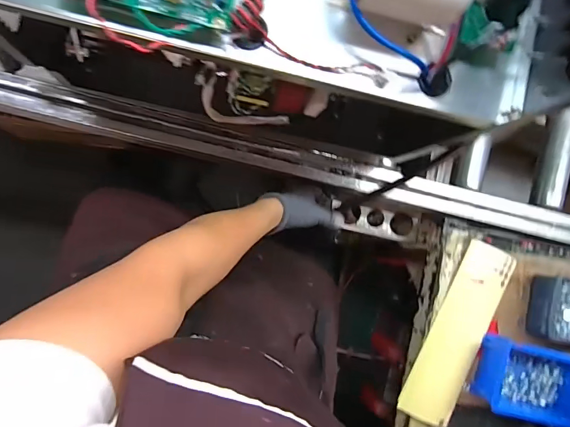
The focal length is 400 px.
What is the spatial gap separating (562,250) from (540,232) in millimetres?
39

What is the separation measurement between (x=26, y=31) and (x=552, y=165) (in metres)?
0.759

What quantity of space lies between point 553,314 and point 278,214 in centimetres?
42.5

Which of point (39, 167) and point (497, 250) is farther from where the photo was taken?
point (39, 167)

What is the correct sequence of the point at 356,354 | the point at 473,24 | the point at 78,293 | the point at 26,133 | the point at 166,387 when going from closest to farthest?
the point at 166,387, the point at 78,293, the point at 473,24, the point at 356,354, the point at 26,133

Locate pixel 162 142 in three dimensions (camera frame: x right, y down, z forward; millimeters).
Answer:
(-175, -100, 563)

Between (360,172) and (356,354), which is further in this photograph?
(356,354)

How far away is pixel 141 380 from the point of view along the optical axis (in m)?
0.193

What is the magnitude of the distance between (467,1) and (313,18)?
0.418 ft

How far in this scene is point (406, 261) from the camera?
74.2 centimetres

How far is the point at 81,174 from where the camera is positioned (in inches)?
46.30

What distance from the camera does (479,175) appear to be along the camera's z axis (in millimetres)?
635

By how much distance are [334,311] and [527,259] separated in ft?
1.005

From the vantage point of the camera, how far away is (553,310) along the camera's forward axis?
0.569 metres

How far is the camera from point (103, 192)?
1.960 ft

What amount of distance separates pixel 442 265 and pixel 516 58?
0.313m

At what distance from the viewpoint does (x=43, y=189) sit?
1.155 metres

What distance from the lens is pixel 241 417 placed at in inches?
7.75

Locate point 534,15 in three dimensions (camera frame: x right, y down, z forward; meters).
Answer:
(0.210, -0.167, 0.343)

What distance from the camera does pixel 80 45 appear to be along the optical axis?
449 mm

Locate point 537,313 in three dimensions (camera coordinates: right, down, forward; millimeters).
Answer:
(371, 147, 586)

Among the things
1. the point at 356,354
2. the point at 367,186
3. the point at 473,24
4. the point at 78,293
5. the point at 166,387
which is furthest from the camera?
the point at 356,354

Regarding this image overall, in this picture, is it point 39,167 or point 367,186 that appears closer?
point 367,186
